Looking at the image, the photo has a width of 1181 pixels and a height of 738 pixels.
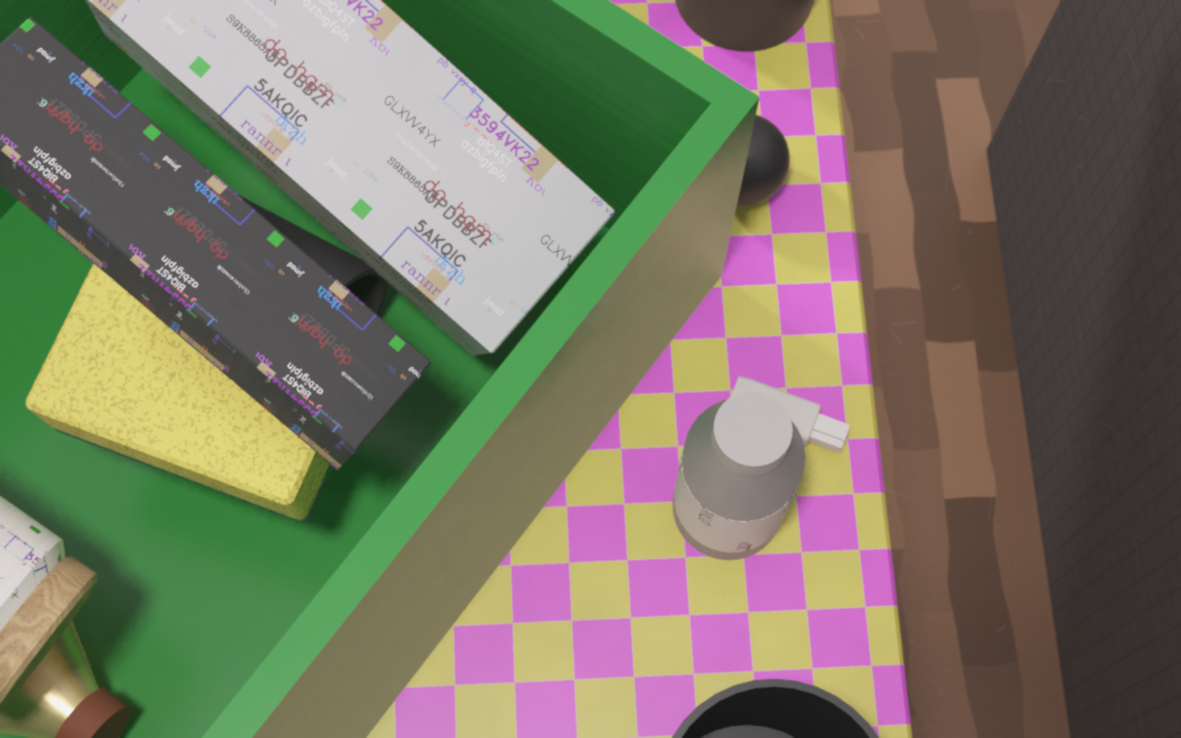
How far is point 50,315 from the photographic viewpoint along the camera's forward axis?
777 millimetres

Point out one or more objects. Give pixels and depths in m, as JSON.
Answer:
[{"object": "box", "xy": [195, 250], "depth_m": 0.611}]

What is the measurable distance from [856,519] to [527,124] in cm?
22.9

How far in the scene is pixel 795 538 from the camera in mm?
748

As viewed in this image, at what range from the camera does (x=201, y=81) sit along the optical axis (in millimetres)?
640

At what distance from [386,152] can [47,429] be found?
0.225 meters

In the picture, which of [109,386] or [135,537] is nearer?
[109,386]

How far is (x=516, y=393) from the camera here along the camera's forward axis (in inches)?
23.23

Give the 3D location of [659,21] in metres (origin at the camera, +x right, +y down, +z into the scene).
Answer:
(0.034, -0.171, 0.837)

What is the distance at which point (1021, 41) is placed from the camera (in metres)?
1.604

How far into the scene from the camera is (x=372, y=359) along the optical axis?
623 mm

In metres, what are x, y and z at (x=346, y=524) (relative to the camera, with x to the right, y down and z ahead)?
(-0.107, 0.068, 0.745)

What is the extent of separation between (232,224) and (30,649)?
16.9cm

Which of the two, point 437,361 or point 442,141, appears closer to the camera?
point 442,141

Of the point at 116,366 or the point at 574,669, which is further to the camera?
the point at 574,669

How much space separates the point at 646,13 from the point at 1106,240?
541 mm

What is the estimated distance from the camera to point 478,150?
2.157 ft

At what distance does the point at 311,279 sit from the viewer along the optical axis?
0.623 metres
